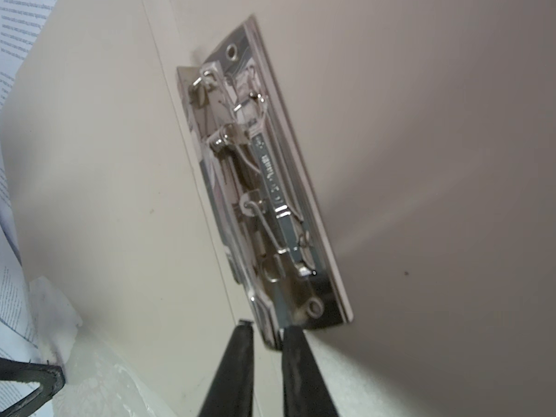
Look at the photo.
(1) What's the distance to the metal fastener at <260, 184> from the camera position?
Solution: That's 0.107 m.
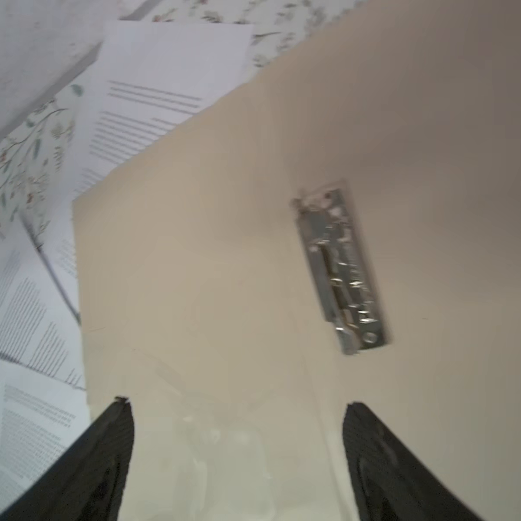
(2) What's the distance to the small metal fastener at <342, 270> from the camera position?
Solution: That's 0.188 m.
